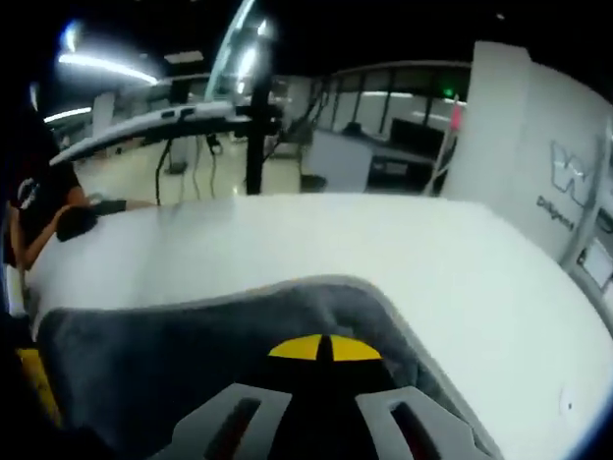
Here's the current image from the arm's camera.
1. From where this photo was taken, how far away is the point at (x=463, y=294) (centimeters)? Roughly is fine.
16 cm
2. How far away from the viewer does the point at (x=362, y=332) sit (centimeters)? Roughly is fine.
11 cm
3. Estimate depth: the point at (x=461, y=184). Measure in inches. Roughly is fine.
69 in
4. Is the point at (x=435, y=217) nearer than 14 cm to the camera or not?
No
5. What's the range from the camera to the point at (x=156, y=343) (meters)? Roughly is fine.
0.08 m
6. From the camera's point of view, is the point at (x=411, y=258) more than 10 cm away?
Yes
